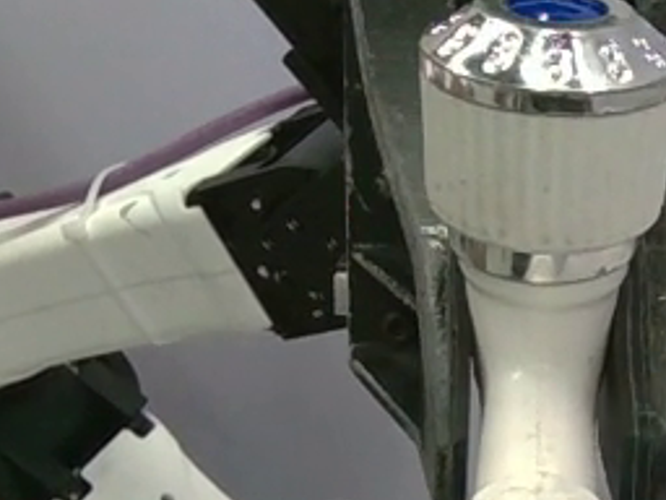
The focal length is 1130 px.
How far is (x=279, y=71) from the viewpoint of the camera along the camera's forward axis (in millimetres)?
716

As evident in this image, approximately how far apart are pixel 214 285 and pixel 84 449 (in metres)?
0.167

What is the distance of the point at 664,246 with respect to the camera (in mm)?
195

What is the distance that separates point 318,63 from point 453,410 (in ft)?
0.576

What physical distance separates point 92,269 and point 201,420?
429 millimetres

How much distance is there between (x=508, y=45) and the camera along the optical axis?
171 mm

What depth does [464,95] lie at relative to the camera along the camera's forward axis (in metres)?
0.168

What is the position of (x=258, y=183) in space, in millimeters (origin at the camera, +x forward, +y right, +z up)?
(366, -20, 19)

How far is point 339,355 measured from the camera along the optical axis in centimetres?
80.1

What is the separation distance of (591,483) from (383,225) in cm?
9.6

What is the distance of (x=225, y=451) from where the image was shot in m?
0.856

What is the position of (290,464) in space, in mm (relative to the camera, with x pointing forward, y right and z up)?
(853, -29, -159)

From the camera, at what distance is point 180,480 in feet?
1.807

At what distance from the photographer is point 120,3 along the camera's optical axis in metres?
0.719

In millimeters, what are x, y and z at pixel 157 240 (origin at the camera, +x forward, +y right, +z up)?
(407, -55, 2)

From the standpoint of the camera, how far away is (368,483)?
847 millimetres
